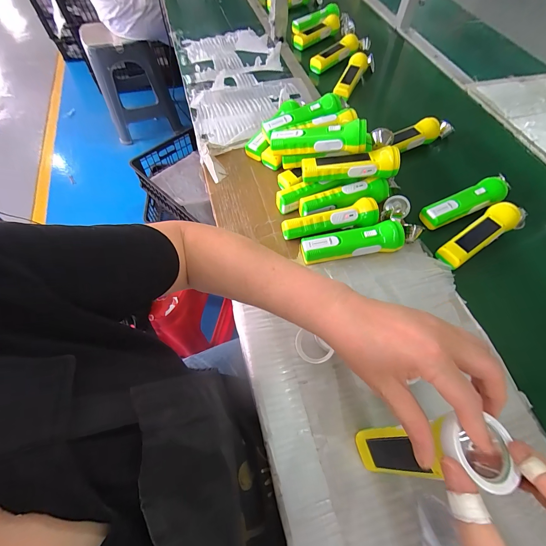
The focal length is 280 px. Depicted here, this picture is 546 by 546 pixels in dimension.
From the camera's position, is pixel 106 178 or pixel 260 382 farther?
pixel 106 178

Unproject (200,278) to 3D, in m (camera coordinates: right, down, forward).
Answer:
(-0.078, 0.006, 0.307)

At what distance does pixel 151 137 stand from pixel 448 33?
4.400 ft

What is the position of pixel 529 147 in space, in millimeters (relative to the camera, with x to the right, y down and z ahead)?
(520, -254, 573)

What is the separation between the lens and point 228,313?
0.911 metres

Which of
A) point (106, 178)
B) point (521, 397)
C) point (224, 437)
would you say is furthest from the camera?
point (106, 178)

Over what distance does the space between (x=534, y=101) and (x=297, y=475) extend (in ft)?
2.864

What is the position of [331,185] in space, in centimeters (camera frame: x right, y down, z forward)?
(10.3, -15.6, 50.2)

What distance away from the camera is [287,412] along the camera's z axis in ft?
1.180

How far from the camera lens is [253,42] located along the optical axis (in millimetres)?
721

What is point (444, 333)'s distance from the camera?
8.04 inches

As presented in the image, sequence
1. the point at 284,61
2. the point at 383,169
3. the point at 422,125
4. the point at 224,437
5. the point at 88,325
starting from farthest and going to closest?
the point at 284,61 > the point at 422,125 > the point at 383,169 > the point at 224,437 > the point at 88,325

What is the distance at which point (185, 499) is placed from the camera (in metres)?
0.187

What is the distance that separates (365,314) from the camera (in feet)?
0.749

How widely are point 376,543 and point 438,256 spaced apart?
0.390 metres

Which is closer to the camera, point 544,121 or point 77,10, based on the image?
point 544,121

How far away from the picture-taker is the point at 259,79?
704 mm

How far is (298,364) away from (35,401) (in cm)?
29.1

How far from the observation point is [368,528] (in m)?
0.306

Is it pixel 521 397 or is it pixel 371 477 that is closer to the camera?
pixel 371 477

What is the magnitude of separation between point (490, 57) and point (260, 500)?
1140mm

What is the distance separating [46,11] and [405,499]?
1866 millimetres

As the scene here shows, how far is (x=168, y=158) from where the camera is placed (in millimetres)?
1290
